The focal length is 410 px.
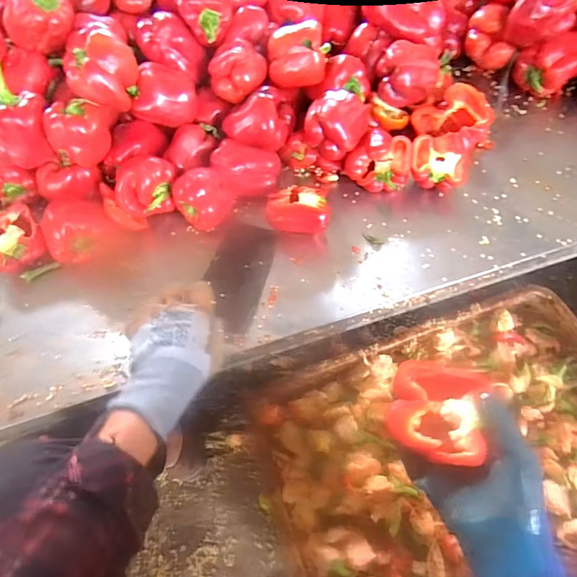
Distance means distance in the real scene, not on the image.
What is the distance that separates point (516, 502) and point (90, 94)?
639 millimetres

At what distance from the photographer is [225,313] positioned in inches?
20.67

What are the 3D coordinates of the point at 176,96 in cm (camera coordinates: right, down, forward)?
(-15.9, -27.4, 58.0)

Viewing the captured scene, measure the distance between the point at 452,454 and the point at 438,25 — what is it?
0.61 meters

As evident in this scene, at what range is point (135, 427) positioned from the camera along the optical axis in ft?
1.13

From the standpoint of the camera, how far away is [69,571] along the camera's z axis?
0.921ft

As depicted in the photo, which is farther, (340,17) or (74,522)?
(340,17)

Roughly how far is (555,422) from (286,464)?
1.257 feet

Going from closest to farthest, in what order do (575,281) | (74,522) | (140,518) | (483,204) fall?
1. (74,522)
2. (140,518)
3. (483,204)
4. (575,281)

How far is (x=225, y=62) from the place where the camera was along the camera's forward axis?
1.884 ft

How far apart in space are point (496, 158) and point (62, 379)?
2.260 ft

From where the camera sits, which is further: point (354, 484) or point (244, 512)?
point (244, 512)

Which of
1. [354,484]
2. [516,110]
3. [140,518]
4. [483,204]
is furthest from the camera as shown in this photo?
[516,110]

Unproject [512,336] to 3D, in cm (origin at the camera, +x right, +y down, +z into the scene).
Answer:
(34.9, 7.4, 63.1)

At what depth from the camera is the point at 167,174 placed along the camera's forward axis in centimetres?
56.3

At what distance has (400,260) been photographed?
55.4 cm

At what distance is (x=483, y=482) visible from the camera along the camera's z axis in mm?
325

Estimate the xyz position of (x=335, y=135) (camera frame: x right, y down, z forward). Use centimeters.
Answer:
(6.5, -21.4, 56.6)

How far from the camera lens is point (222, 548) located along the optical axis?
0.73 meters

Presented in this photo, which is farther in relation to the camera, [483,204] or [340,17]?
[340,17]

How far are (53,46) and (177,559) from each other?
851 millimetres

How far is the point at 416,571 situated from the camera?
504mm

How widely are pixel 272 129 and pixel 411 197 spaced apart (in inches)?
8.75
